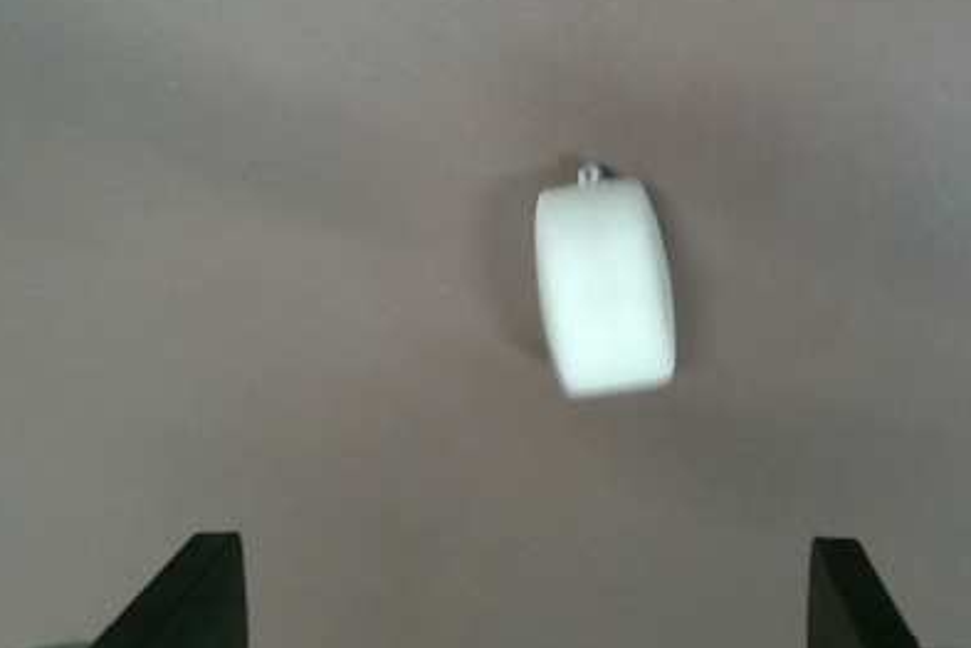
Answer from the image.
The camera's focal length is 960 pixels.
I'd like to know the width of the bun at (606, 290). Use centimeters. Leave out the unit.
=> 3.8
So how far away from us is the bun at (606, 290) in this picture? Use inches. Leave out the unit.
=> 10.6
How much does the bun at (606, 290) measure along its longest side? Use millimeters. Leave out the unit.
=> 71
